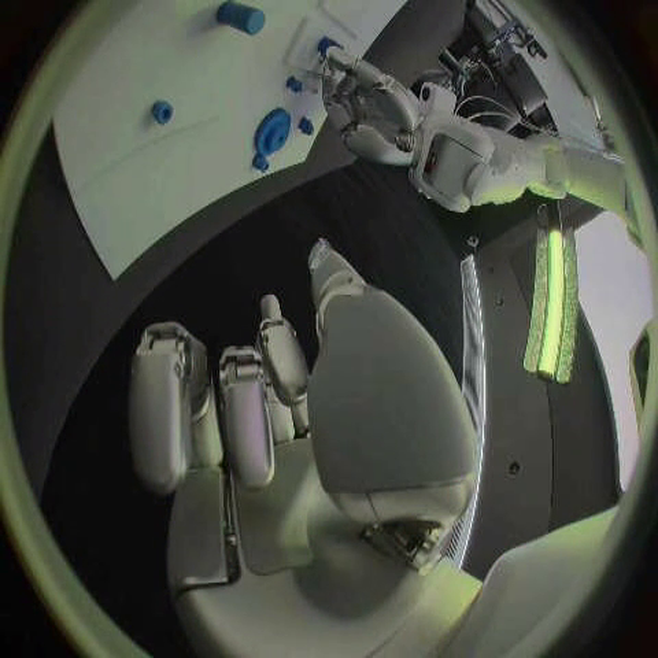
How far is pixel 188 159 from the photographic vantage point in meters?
0.129

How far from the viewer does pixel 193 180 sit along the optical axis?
0.157 m

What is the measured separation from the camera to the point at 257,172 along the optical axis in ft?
0.830

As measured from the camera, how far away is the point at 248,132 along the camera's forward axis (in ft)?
0.563

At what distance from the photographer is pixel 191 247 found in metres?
0.248

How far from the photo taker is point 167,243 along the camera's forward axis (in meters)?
0.195

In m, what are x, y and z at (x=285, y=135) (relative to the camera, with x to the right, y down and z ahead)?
(-0.053, -0.223, 0.208)

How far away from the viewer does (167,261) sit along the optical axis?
215 millimetres

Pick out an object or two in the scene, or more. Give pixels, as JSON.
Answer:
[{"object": "board", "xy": [124, 165]}]

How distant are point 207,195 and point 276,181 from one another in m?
0.191

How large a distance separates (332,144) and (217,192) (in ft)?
1.149

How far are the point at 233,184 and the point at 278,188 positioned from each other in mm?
172

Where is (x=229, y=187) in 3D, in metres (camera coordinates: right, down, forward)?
(-0.138, -0.168, 0.224)

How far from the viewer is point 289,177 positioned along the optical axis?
1.229ft
